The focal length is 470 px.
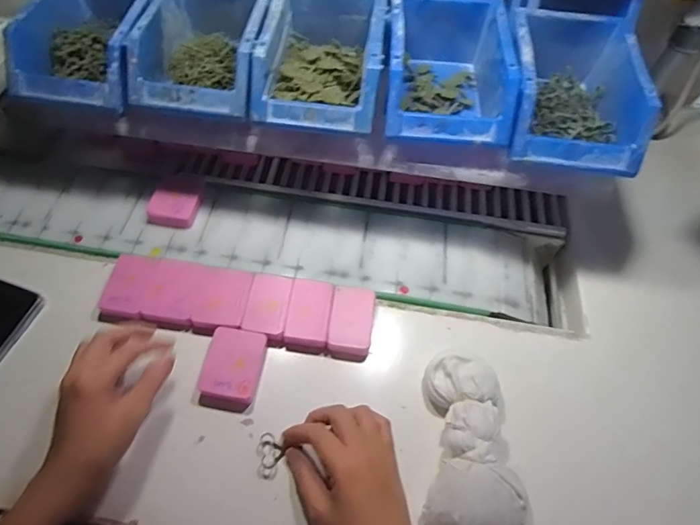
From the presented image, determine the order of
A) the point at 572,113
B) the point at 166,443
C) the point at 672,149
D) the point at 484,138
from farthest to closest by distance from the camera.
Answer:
the point at 672,149, the point at 572,113, the point at 484,138, the point at 166,443

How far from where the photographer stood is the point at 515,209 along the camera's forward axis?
1.978 ft

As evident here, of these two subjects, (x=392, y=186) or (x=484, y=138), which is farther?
(x=392, y=186)

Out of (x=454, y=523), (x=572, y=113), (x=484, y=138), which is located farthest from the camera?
(x=572, y=113)

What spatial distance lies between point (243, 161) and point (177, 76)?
13.8 cm

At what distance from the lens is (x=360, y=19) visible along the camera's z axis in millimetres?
530

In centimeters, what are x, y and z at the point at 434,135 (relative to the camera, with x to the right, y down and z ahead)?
(8.3, -12.6, 46.7)

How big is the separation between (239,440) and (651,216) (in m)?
0.569

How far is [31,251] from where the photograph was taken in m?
0.515

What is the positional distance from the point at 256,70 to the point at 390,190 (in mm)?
234

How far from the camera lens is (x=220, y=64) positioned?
1.675ft

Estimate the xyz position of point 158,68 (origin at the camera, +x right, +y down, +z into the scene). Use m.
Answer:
(-0.206, -0.208, 0.487)

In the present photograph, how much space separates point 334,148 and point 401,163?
2.82 inches

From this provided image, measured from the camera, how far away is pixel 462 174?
489 millimetres

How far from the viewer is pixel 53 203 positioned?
54.1 centimetres

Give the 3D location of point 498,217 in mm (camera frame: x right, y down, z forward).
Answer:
(186, -57, 598)

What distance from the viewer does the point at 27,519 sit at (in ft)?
1.084

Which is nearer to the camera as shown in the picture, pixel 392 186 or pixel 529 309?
pixel 529 309

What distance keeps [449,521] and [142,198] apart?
1.545 ft

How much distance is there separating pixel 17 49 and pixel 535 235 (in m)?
0.615

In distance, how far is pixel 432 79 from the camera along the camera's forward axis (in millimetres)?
554

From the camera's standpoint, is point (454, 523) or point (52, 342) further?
point (52, 342)

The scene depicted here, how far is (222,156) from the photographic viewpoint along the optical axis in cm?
60.3
